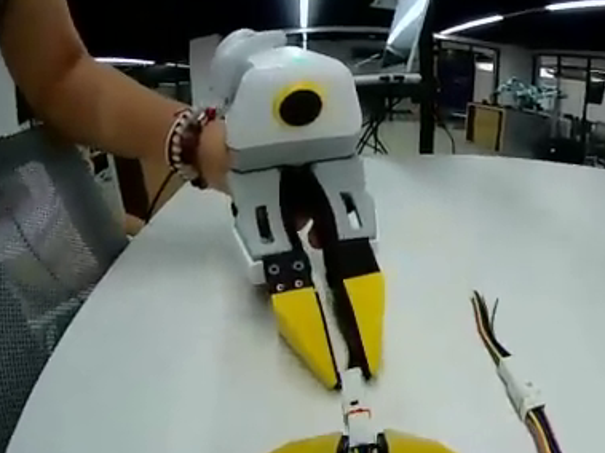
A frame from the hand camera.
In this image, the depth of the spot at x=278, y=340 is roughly 7.1 inches.
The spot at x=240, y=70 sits 6.8 inches from the camera.
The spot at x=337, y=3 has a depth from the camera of 189.7 inches.
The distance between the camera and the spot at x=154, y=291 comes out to 9.6 inches.
